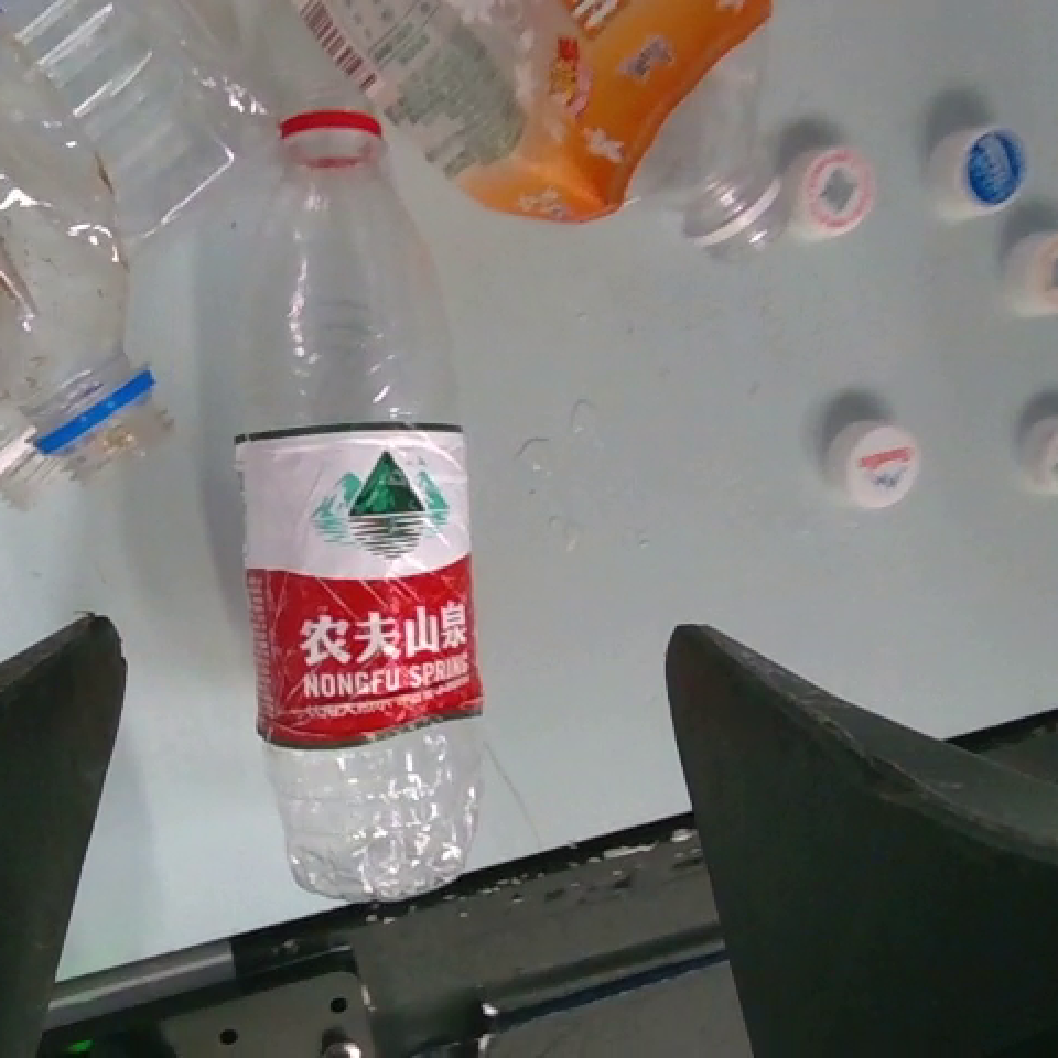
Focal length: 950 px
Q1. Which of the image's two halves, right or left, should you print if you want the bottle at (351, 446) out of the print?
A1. Right.

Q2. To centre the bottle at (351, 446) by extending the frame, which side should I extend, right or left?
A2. Left.

